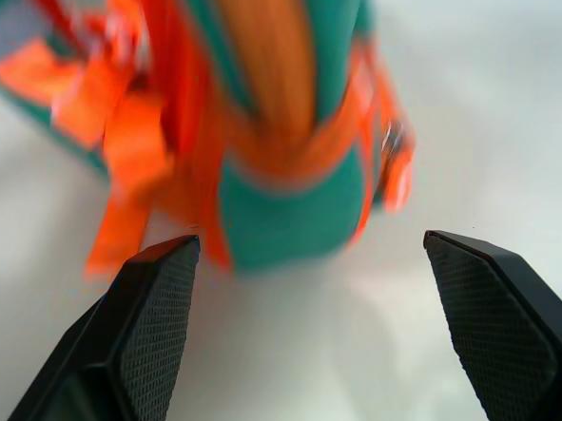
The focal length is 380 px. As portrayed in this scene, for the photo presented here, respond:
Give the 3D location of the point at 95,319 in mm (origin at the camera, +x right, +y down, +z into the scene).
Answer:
(-31, 18, 63)

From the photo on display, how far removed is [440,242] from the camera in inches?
3.77

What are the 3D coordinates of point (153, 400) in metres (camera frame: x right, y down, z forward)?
(-0.024, 0.035, 0.069)

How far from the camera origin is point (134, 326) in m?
0.062

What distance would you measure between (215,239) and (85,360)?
0.238 ft

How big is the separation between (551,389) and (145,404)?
0.219 ft

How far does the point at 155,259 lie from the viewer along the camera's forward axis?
0.077 meters

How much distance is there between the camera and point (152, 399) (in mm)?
68

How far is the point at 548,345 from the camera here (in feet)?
0.190

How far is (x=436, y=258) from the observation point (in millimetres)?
99

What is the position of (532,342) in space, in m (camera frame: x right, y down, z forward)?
(0.042, 0.022, 0.061)

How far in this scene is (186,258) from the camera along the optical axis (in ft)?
0.304

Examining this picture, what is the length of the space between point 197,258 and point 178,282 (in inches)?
0.56

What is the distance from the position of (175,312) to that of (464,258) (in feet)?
0.215

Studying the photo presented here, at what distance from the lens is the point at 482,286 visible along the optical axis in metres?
0.075

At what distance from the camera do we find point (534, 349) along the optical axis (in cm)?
6.0

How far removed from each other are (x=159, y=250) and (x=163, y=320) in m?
0.018
